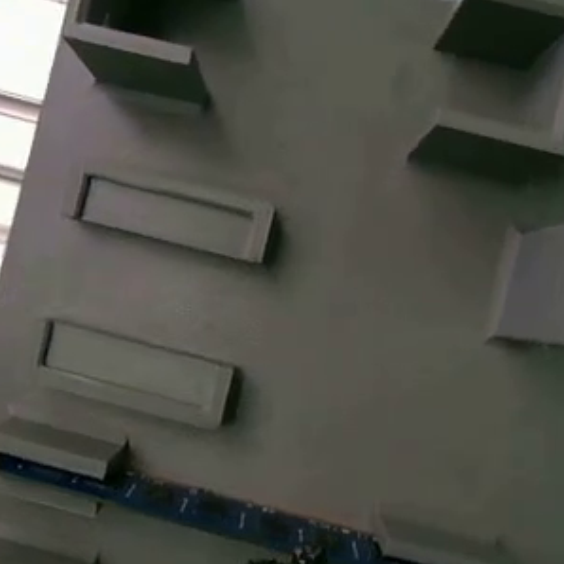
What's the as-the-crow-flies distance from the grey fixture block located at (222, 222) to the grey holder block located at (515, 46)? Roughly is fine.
4 inches
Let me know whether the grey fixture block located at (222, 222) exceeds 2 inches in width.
no
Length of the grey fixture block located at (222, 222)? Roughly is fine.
2 inches
